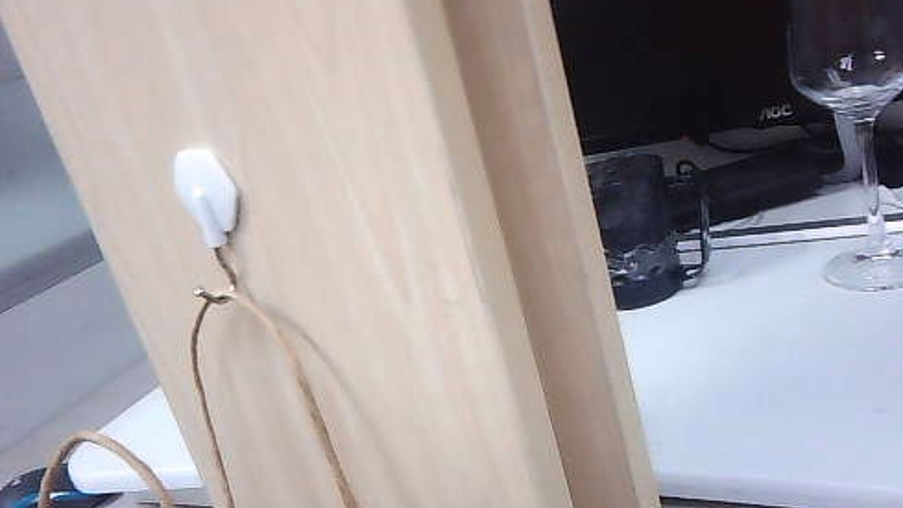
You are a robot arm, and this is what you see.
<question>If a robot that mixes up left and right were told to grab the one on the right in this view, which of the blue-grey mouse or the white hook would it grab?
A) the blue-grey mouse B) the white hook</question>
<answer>A) the blue-grey mouse</answer>
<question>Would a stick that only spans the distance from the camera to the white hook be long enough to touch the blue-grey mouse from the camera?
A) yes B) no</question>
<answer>B) no</answer>
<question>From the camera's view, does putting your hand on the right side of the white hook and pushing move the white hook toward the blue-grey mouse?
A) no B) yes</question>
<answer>B) yes</answer>
